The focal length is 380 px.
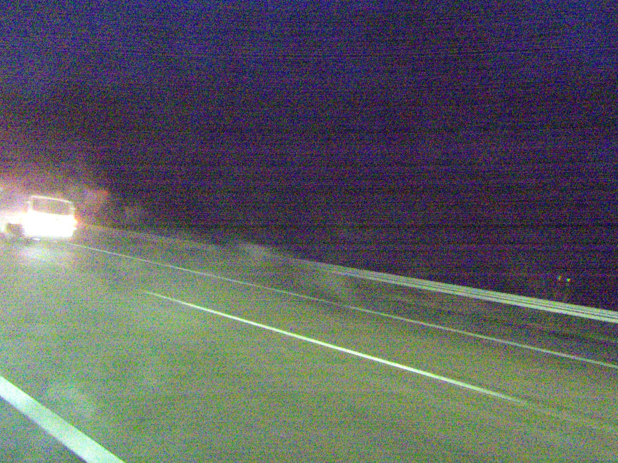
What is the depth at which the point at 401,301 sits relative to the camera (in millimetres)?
12683

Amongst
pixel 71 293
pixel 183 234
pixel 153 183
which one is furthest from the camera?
pixel 153 183

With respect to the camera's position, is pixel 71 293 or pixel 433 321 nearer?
pixel 71 293

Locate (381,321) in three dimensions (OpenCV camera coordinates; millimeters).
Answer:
(1616, 1943, 8493)

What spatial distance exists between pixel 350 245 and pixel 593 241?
34.5 feet

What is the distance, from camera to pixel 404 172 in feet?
136

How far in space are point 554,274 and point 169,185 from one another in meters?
28.2

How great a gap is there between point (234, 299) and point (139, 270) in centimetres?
460

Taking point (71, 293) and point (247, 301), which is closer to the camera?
point (71, 293)

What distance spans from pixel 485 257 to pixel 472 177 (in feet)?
13.1

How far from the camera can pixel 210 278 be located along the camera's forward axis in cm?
1233

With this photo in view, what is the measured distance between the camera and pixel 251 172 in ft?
79.8

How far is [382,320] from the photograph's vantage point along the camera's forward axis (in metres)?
8.68

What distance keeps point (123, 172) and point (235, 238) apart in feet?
61.6

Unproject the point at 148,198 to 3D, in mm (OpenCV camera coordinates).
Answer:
(-12052, -2346, 28979)

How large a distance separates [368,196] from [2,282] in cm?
1528

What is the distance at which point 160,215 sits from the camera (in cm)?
2890

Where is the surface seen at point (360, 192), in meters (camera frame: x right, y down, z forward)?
(2.86, -2.04, 20.95)

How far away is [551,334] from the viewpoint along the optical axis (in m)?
10.6

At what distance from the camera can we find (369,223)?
63.5 ft

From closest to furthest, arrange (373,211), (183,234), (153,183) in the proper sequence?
(373,211), (183,234), (153,183)

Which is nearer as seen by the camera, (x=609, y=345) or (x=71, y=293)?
(x=71, y=293)

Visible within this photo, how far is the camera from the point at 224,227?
3935cm
